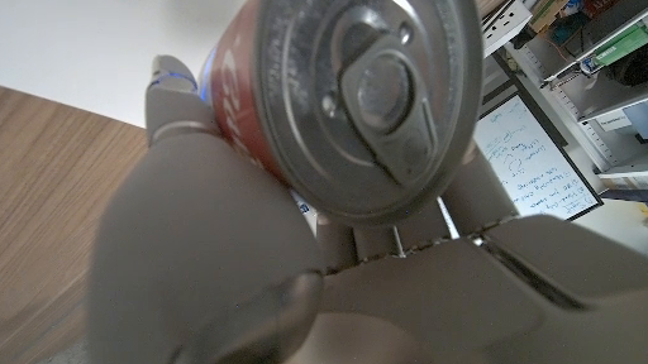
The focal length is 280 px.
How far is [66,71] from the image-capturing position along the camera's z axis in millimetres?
139

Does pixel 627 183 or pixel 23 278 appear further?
pixel 627 183

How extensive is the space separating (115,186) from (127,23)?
0.641 ft

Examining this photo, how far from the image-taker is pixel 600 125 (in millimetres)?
1878

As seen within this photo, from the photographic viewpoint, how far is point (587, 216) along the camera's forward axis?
6.785 ft

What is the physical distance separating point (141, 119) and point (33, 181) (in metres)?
0.107

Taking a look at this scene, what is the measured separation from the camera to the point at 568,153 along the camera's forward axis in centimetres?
191.9

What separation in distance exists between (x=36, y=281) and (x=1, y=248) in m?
0.132

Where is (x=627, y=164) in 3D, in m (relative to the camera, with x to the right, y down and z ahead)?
(1.749, -0.088, 1.790)

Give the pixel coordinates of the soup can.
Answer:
(357, 78)

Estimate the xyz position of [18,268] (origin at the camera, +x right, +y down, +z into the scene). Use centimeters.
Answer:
(-35.4, 9.2, 29.4)

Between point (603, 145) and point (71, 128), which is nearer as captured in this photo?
point (71, 128)

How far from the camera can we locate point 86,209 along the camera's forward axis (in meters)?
0.282

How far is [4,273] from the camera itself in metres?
0.287

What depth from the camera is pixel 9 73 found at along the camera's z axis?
12.2 cm

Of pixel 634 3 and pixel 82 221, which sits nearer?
pixel 82 221

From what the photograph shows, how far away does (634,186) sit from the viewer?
71.78 inches

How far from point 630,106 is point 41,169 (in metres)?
2.248
